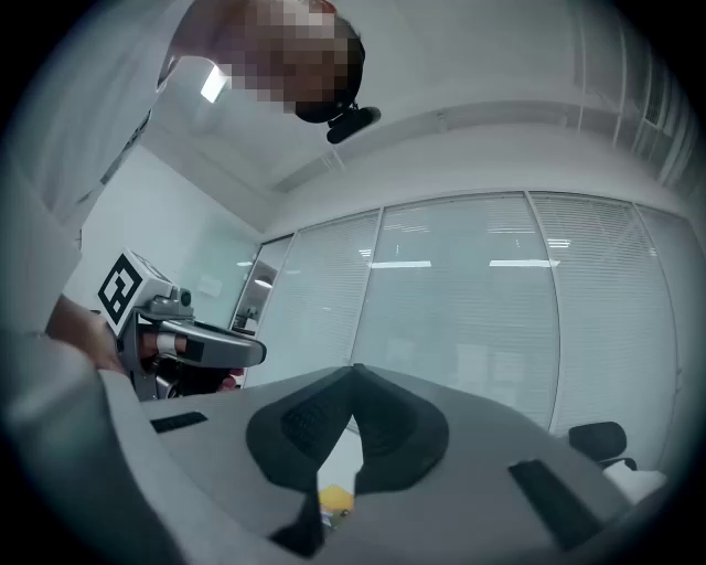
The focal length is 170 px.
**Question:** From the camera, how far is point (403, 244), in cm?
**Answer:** 100.6

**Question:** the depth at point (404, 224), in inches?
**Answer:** 41.6

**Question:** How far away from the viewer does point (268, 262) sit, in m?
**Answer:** 1.876

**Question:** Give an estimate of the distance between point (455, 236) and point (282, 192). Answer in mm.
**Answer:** 2479

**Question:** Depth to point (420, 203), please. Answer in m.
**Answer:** 1.057

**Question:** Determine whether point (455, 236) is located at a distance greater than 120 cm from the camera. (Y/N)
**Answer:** N

